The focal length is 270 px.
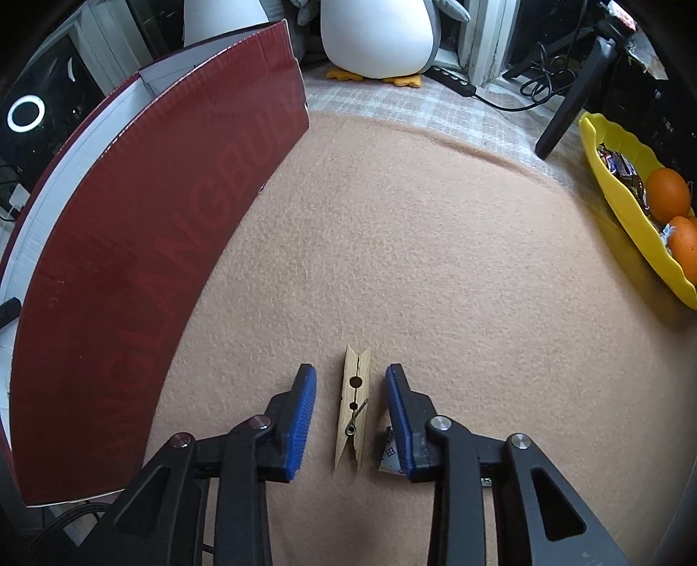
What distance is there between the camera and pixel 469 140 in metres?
0.179

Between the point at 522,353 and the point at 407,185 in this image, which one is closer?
the point at 522,353

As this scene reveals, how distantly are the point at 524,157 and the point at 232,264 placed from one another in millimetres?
246

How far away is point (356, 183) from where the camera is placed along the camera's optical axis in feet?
0.545

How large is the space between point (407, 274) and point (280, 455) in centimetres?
11.0

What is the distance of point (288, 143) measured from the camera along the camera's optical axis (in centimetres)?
17.3

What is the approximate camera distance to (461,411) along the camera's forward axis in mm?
119

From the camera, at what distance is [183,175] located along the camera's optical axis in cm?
10.1

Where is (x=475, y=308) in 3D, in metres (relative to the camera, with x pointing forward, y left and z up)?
(0.135, -0.068, -0.003)

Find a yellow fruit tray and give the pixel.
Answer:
(610, 183)

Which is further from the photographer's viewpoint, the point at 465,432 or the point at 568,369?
the point at 568,369

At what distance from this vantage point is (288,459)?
66mm

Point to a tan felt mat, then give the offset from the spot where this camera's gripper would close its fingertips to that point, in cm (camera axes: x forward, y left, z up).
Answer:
(436, 244), offset (1.9, -4.9, 7.0)

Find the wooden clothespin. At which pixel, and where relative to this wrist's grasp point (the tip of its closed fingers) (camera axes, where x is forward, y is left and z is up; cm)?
[354, 409], offset (-1.5, -0.1, -1.2)

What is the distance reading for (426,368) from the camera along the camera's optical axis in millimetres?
128

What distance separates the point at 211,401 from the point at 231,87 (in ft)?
0.562

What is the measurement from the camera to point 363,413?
0.115 m

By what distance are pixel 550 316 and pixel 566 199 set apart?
114 mm

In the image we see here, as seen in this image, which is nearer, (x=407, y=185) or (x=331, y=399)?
(x=331, y=399)

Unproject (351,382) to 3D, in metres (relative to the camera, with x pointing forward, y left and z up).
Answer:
(0.120, -0.001, -0.037)
